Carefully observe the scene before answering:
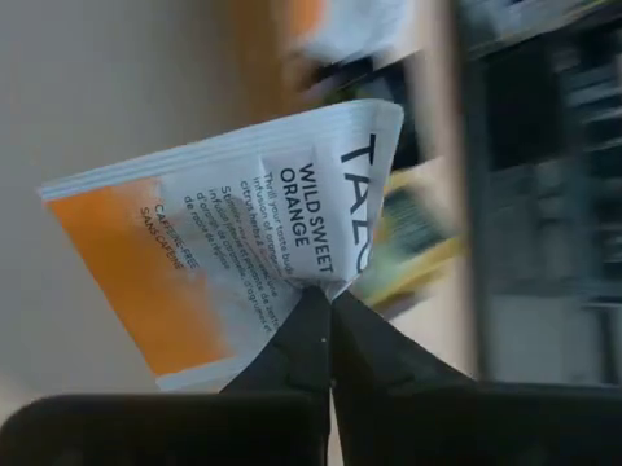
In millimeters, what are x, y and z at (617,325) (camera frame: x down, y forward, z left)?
(786, 3686, -2595)

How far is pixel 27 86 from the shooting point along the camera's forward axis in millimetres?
174

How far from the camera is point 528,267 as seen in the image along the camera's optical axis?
2693 mm

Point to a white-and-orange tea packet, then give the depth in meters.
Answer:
[232,234], 0.102 meters

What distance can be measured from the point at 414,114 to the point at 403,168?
3.3 centimetres

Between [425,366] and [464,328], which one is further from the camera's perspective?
[464,328]

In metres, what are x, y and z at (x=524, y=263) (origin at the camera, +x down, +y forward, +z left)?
(0.191, 2.703, -1.332)

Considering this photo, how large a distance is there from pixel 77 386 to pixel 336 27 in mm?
238

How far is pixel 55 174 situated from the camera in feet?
0.59

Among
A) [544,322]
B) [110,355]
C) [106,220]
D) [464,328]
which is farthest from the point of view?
[544,322]

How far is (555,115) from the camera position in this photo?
2057mm

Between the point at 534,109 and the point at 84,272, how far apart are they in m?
2.34

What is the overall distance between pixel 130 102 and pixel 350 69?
0.423ft

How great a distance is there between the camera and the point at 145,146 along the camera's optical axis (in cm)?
21.2

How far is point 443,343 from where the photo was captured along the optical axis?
0.43m

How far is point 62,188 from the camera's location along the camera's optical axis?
0.09 meters

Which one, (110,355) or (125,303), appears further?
(110,355)

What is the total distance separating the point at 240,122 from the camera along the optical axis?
0.26 metres
